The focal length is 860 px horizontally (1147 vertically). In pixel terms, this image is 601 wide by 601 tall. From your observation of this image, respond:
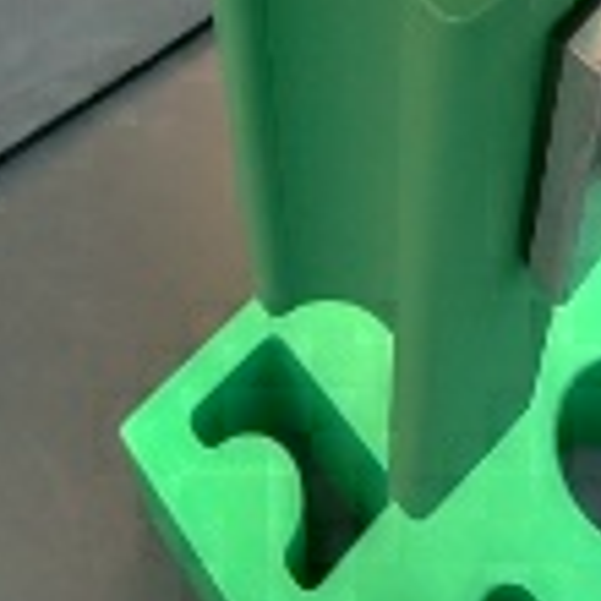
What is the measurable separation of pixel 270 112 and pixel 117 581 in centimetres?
19.1

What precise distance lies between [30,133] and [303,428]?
6.93 inches

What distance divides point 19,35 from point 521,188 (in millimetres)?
326

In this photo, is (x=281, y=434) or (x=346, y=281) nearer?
(x=346, y=281)

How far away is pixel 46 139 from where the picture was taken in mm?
406

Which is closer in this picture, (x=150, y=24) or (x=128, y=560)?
(x=128, y=560)

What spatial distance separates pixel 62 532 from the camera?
0.323m

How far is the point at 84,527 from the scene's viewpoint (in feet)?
1.060

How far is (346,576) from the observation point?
0.843 ft

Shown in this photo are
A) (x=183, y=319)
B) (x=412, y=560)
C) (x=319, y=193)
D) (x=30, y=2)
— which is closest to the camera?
(x=319, y=193)

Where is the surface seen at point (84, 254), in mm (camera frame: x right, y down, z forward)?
(-92, -15, 376)

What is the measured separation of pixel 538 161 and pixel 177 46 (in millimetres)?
331

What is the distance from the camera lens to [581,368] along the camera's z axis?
11.10 inches

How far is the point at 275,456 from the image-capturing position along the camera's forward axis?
10.84 inches

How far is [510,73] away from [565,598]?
0.177 m

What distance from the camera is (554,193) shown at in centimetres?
11.8

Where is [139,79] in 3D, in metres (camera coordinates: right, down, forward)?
(-0.077, -0.081, 0.419)

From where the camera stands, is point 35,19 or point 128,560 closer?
point 128,560

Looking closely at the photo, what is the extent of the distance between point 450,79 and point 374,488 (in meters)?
0.197

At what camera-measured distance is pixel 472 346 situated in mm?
143

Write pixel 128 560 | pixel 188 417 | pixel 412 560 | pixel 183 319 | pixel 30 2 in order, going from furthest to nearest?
1. pixel 30 2
2. pixel 183 319
3. pixel 128 560
4. pixel 188 417
5. pixel 412 560

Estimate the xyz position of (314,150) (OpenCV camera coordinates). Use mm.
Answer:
(3, -22, 164)

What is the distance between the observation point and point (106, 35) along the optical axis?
41.0 cm
